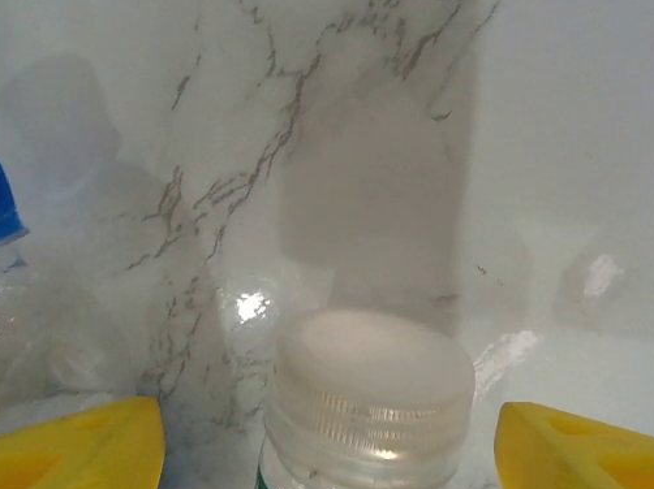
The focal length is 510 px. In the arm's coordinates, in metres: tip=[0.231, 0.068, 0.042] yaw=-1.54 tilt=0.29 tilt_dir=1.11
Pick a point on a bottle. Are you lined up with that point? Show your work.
Bottle: pixel (322, 488)
Spot straight below the gripper: (331, 423)
Offset right in the image ≈ 0.000 m
Offset up in the image ≈ -0.011 m
Image right, in the arm's axes = (cos(yaw), sin(yaw)) = (cos(-1.54), sin(-1.54)) = (0.031, -1.000)
Image up, in the arm's axes = (-sin(yaw), cos(yaw)) = (1.000, 0.031)
Move = offset right × image right + offset up × image up = 0.000 × (0.031, -1.000) + (-0.011) × (1.000, 0.031) = (-0.011, 0.000) m
Goal = tip + move = (0.231, 0.068) + (-0.011, 0.000) = (0.220, 0.068) m
Distance to move = √((-0.011)² + 0.000²) = 0.011 m
Lined up (within 0.02 m)? 0.011 < 0.02, so yes
